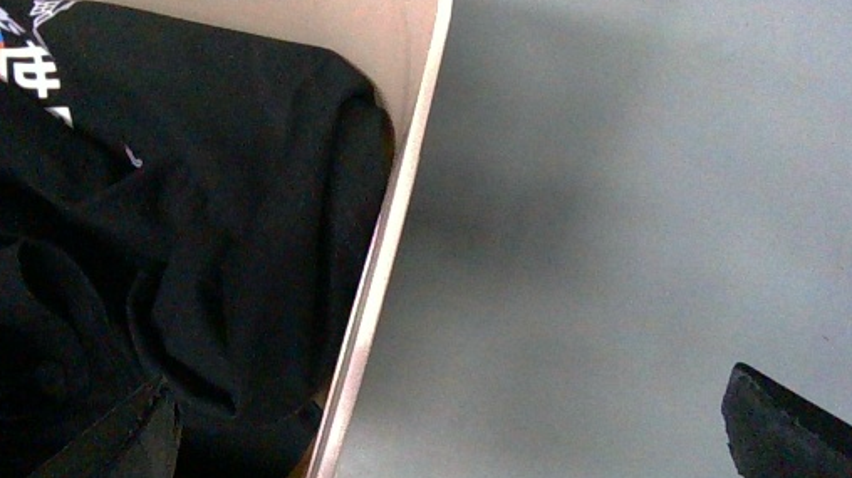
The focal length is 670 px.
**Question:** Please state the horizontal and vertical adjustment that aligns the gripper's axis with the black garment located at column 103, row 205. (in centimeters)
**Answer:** Left by 14 centimeters, down by 8 centimeters.

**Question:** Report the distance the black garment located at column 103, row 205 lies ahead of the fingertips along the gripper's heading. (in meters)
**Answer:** 0.21 meters.

